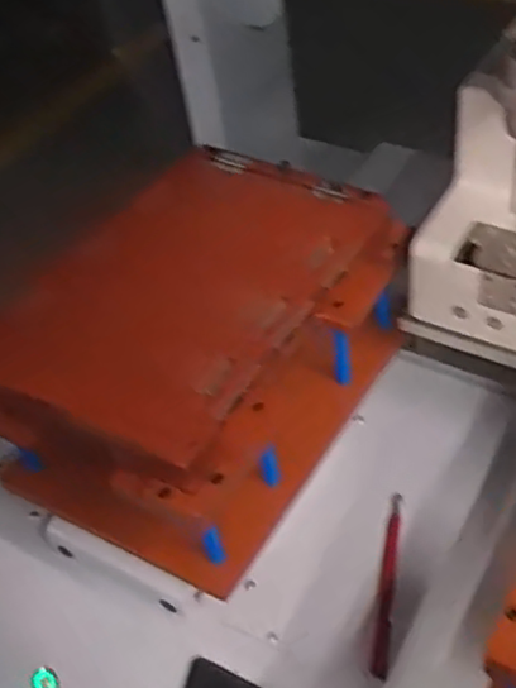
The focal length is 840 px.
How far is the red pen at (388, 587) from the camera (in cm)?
57.2
